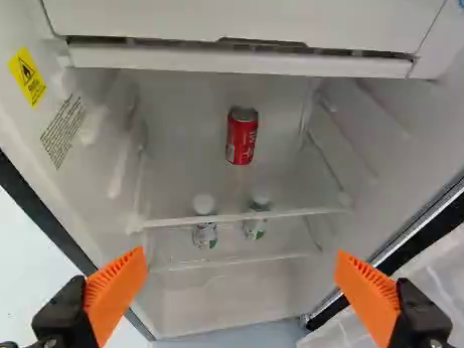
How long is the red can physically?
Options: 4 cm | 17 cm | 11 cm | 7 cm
11 cm
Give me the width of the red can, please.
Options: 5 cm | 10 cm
5 cm
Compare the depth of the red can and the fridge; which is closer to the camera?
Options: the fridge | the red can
the fridge
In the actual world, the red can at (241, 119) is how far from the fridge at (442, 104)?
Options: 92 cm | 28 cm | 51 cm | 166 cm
28 cm
